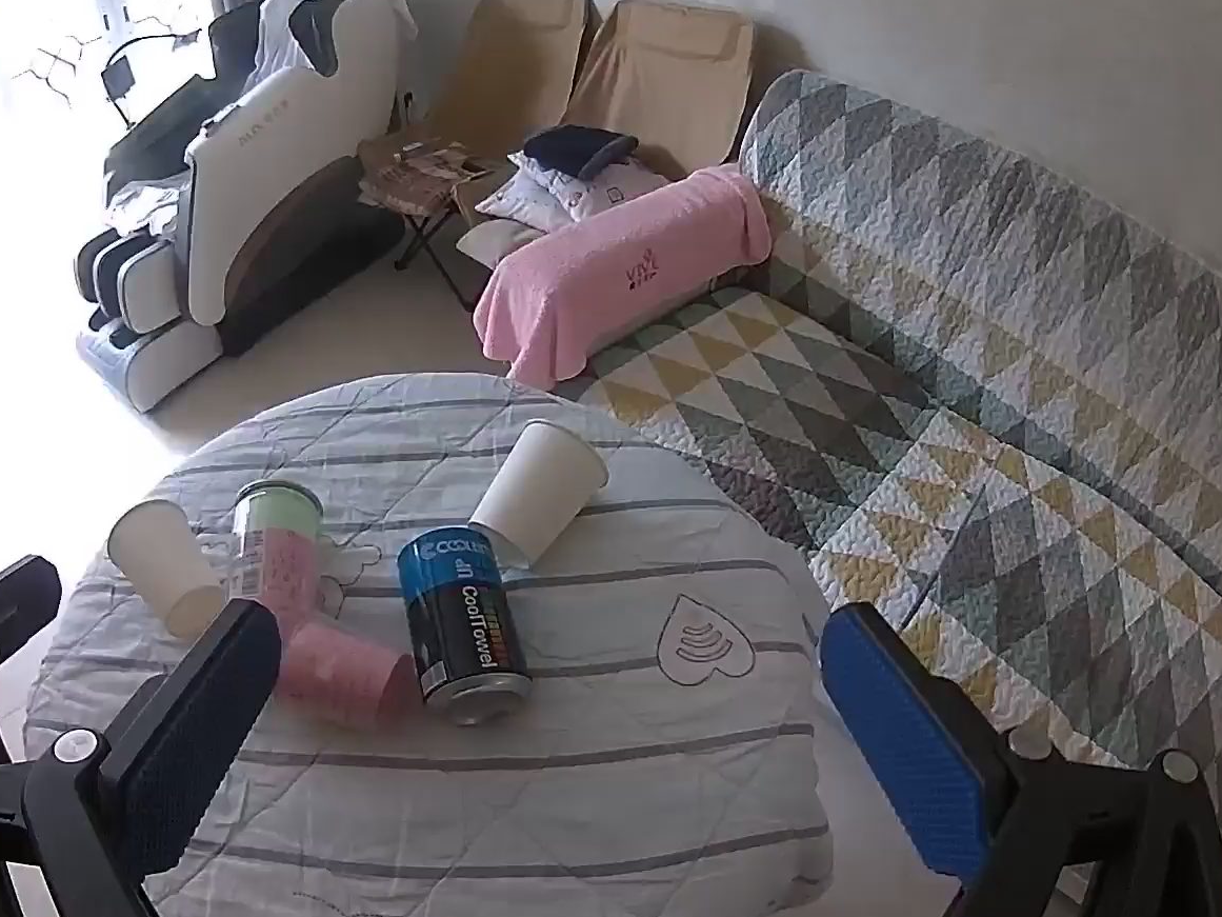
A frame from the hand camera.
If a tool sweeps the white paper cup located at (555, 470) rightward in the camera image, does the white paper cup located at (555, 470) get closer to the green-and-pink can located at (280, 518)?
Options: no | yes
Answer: no
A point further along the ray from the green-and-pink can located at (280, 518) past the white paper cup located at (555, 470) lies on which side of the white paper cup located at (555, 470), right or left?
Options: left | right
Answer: right
